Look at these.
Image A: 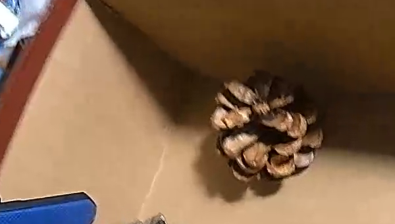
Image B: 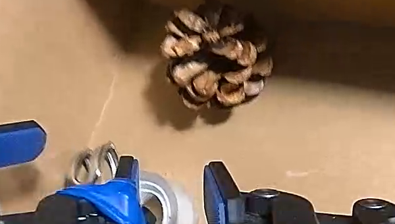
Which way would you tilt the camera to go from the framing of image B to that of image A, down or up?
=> Up
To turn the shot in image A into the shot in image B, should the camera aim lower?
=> Yes
